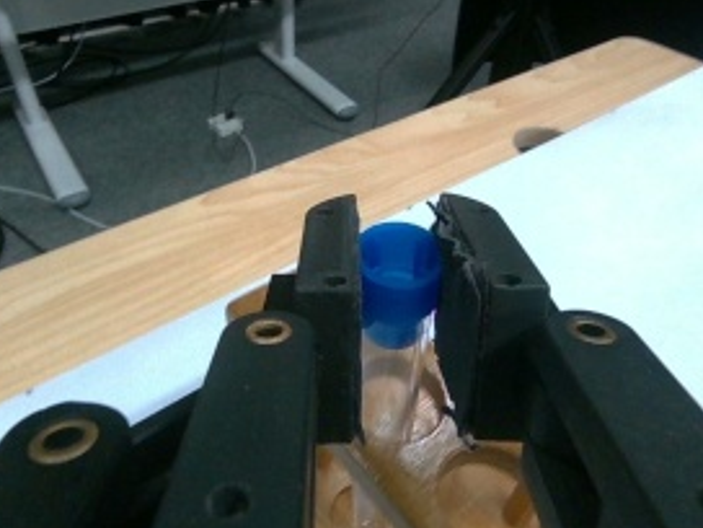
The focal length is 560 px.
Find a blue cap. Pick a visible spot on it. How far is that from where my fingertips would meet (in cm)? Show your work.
Where the fingertips would meet: pixel (391, 263), depth ≈ 11.4 cm
Blue cap: pixel (399, 247), depth ≈ 9.4 cm
Ahead = object depth - fingertip depth = 9.4 - 11.4 = -2.0 cm
Right of the fingertips ≈ 0.0 cm
Down from the fingertips ≈ -0.4 cm
Distance = sqrt(ahead^2 + right^2 + down^2) = sqrt((-2.0)^2 + 0.0^2 + (-0.4)^2) = 2.0 cm
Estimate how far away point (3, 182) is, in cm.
130.0
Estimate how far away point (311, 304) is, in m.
0.074
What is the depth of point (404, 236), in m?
0.094
